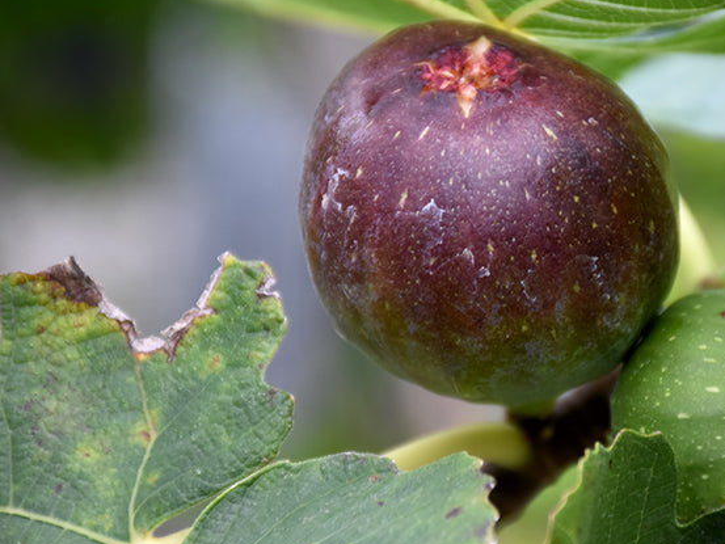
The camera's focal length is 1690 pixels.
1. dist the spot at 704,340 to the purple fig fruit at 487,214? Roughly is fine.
35mm
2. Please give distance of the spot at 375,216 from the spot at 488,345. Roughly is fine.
21mm
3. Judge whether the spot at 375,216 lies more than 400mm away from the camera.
No
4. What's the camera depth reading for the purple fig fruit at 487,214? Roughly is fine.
201mm
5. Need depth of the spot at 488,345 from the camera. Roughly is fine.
206mm
